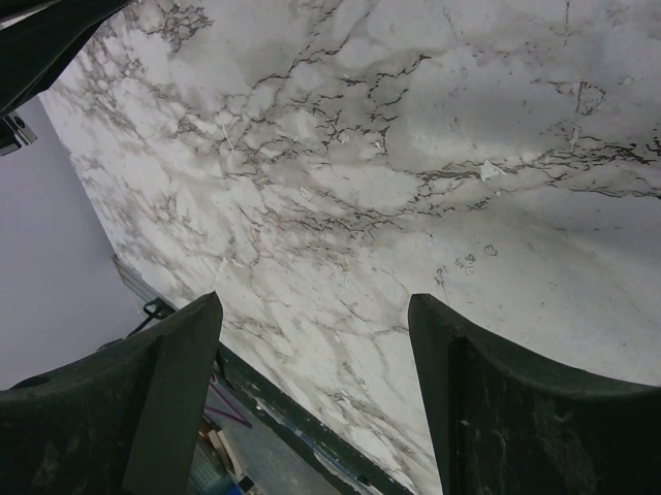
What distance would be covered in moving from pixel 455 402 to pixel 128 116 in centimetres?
42.3

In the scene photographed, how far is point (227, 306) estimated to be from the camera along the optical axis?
1.527ft

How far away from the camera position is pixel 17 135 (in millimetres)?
192

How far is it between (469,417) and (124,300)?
0.92m

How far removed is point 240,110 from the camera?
266mm

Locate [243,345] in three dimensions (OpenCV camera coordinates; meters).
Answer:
(-0.109, 0.118, 0.494)

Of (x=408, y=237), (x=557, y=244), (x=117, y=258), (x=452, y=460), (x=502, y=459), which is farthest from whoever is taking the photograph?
(x=117, y=258)

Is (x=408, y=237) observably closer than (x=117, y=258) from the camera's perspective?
Yes

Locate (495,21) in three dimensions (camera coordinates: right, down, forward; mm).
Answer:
(55, -77, 136)

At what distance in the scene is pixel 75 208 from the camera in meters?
0.74

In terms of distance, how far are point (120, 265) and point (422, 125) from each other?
0.78 meters

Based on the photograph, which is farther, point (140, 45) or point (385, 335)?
point (140, 45)

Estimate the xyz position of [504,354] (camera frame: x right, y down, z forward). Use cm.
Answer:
(3.7, 2.3, 8.7)

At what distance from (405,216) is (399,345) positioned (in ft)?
0.32

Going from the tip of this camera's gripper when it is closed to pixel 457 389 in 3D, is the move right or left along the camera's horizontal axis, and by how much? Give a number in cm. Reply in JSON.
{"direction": "right", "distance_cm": 3.6}

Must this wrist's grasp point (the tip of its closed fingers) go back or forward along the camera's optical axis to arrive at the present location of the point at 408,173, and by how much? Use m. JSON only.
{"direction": "forward", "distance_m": 0.044}

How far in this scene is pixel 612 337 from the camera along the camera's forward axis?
16.0 centimetres

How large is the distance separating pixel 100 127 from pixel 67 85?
0.08 meters

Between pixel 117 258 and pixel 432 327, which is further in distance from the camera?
pixel 117 258

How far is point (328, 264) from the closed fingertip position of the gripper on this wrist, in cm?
12.8

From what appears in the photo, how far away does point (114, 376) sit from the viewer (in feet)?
0.25

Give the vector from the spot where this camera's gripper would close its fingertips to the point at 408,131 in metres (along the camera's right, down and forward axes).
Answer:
(0.041, -0.071, 0.032)

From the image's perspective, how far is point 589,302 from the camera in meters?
0.16

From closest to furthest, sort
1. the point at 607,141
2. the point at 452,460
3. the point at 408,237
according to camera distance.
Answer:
the point at 452,460 → the point at 607,141 → the point at 408,237

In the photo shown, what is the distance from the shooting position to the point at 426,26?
6.04 inches

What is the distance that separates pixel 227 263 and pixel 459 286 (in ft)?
0.86

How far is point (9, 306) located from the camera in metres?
0.72
